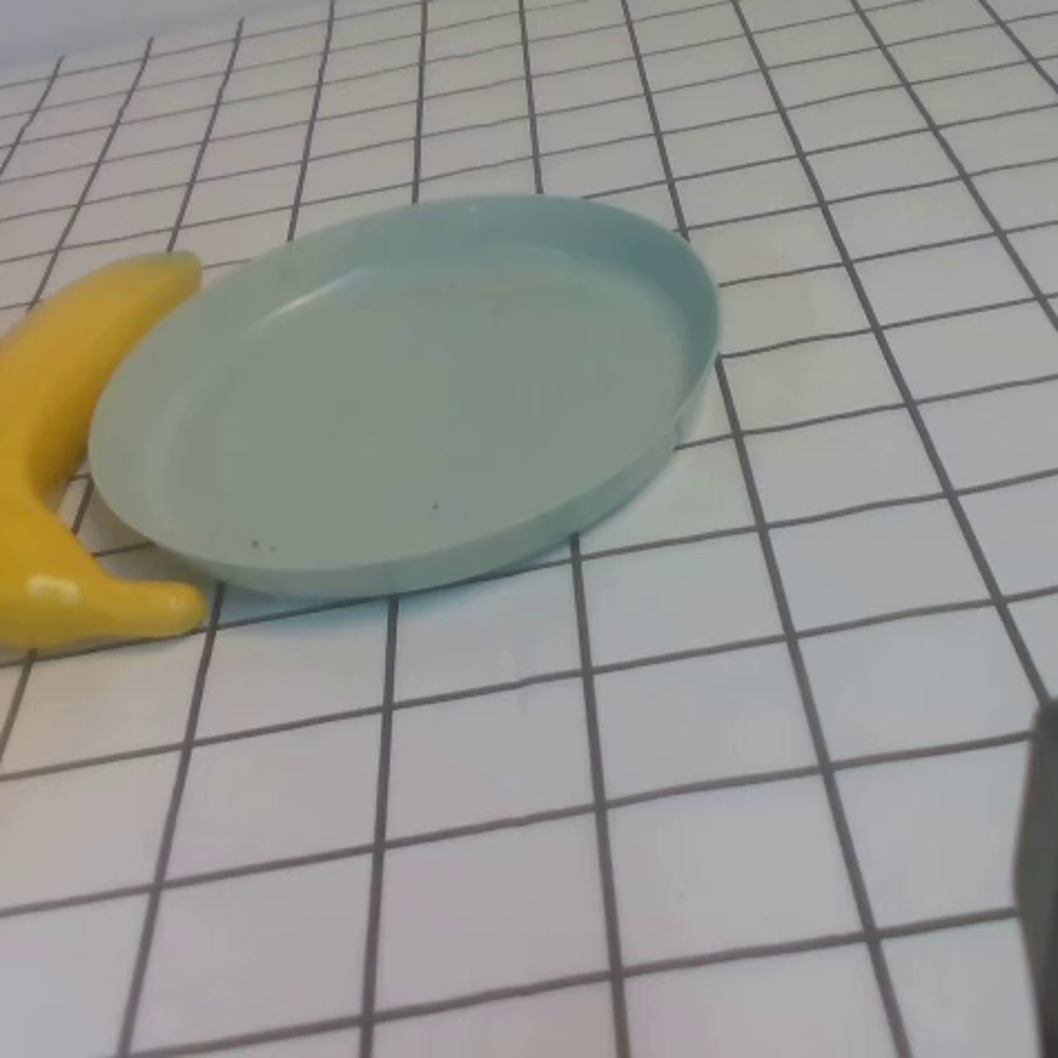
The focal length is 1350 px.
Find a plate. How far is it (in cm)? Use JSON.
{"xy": [426, 390], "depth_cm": 42.1}
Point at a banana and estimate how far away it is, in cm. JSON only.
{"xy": [5, 435], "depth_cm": 38.9}
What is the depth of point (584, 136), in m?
0.554
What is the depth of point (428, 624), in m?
0.345
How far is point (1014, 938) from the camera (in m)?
0.254
